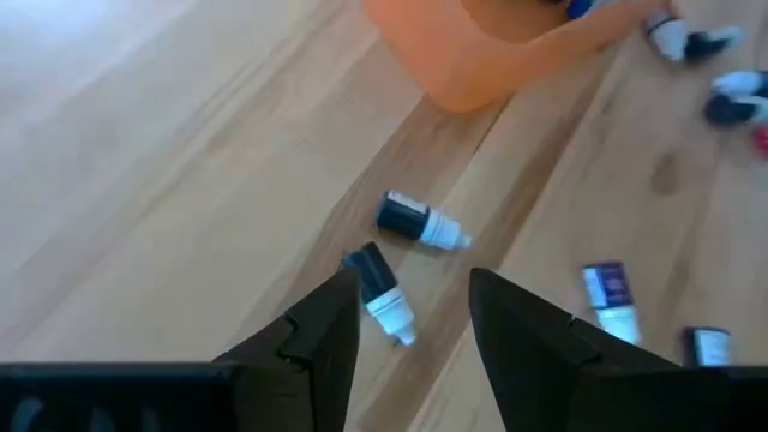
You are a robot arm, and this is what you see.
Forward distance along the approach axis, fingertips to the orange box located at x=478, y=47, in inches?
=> 4.2
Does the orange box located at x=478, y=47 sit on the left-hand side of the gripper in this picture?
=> nope
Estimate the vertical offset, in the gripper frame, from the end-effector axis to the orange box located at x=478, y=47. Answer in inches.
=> up by 2.7
